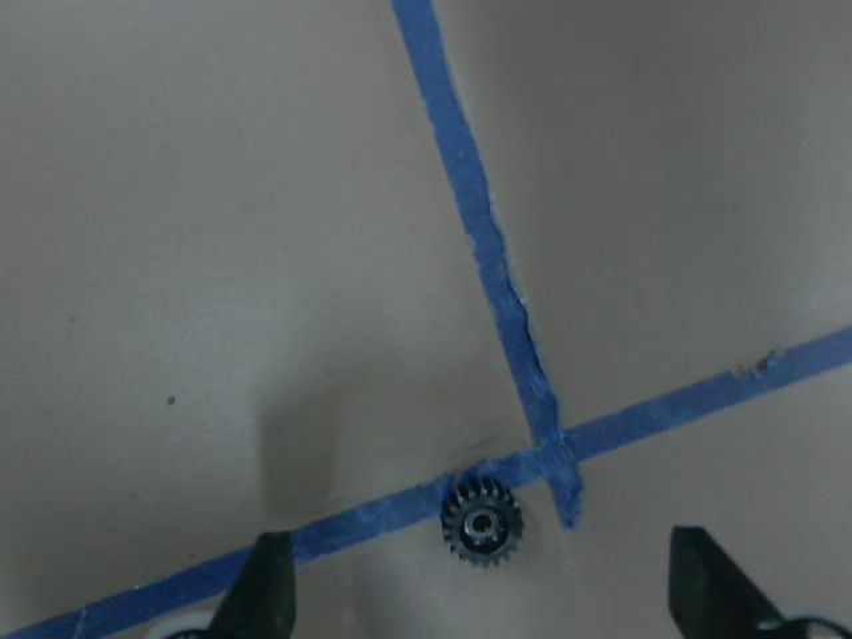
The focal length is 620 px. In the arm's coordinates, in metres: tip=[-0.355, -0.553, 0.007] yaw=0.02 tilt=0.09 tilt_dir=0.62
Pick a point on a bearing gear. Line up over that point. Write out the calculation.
Bearing gear: at (482, 521)
Spot straight below the gripper: (474, 533)
Offset right in the picture ≈ 0.003 m
Offset up in the picture ≈ 0.003 m
Picture right, in the arm's axes = (cos(yaw), sin(yaw)) = (cos(0.02), sin(0.02)) = (1.000, 0.020)
Picture up, in the arm's axes = (-sin(yaw), cos(yaw)) = (-0.020, 1.000)
Move = offset right × picture right + offset up × picture up = 0.003 × (1.000, 0.020) + 0.003 × (-0.020, 1.000) = (0.003, 0.003) m
Goal = tip + move = (-0.355, -0.553) + (0.003, 0.003) = (-0.352, -0.550) m
Distance to move = √(0.003² + 0.003²) = 0.004 m
Lined up before the move (within 0.02 m)? 0.004 < 0.02, so yes
